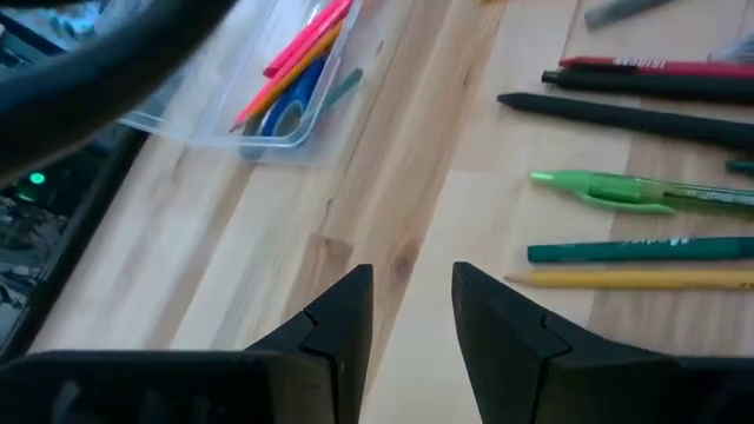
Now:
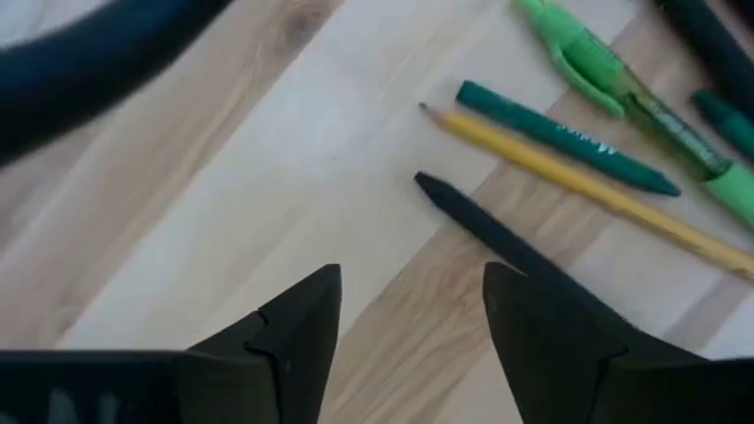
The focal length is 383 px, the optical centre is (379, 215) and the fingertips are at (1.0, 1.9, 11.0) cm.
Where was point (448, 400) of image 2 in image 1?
out of view
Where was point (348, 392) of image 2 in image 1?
out of view
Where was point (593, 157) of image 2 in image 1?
[675, 252]
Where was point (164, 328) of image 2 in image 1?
out of view
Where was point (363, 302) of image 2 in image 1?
out of view
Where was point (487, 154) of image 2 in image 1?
[580, 292]
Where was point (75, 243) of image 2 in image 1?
out of view
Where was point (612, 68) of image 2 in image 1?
[637, 185]
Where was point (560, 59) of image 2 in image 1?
[590, 199]
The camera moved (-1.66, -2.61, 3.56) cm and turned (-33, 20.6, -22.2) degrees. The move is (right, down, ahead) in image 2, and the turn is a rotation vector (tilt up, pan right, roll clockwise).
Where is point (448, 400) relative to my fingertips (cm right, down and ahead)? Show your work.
In image 1: out of view, so can't triangulate
Depth ~ 15.4 cm
Right of the camera = (x - centre x) * depth / focal length = (448 - 379) * 15.4 / 383 = 2.8 cm
Down from the camera = (y - centre y) * depth / focal length = (400 - 215) * 15.4 / 383 = 7.4 cm
Offset = (right, down, depth) - fingertips = (2.8, 7.4, 15.4) - (1.0, 1.9, 11.0) = (1.8, 5.5, 4.4) cm
Between the fingers? no
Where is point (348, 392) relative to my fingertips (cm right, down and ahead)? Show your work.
In image 1: out of view, so can't triangulate
Depth ~ 15.6 cm
Right of the camera = (x - centre x) * depth / focal length = (348 - 379) * 15.6 / 383 = -1.3 cm
Down from the camera = (y - centre y) * depth / focal length = (392 - 215) * 15.6 / 383 = 7.2 cm
Offset = (right, down, depth) - fingertips = (-1.3, 7.2, 15.6) - (1.0, 1.9, 11.0) = (-2.3, 5.3, 4.6) cm
Between the fingers? no
